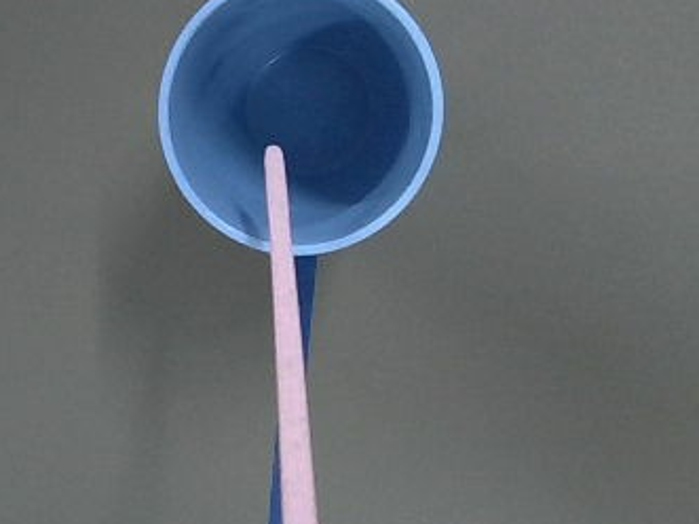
Query: distance from camera to point (381, 22) in cm? Round it.
Result: About 29 cm
Query: At what distance from the camera does point (286, 146) appear in cm? Round it.
Result: About 38 cm
Query: Quick sanity check: point (539, 506) more than 91 cm out from the camera? Return a boolean.
Result: False
Query: Camera distance of point (493, 89) in cm? Round it.
Result: About 37 cm
Query: Estimate how far from the lens point (241, 279) is. Answer in cm. Round it.
Result: About 39 cm
